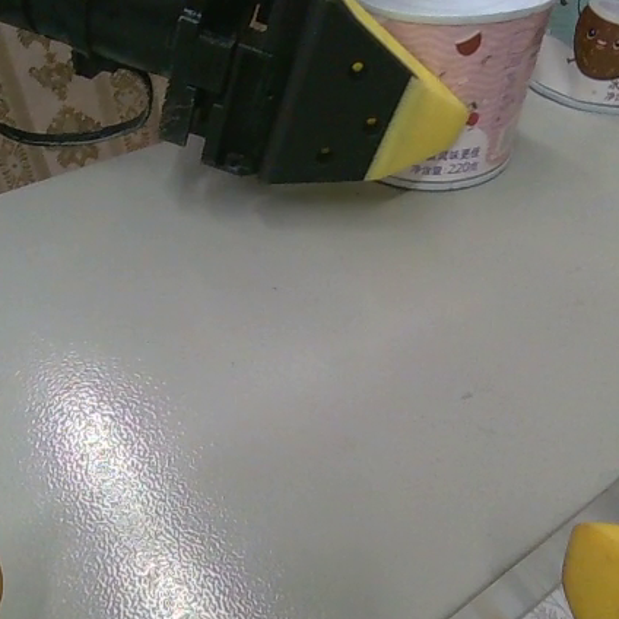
**With pixel x growing to the right, is the pink-labelled can at (478, 38)'s x-coordinate larger or smaller than the gripper's in the camera image?**
Larger.

**To blur out the pink-labelled can at (478, 38) for privacy, which half of the image should I blur, right or left?**
Right.

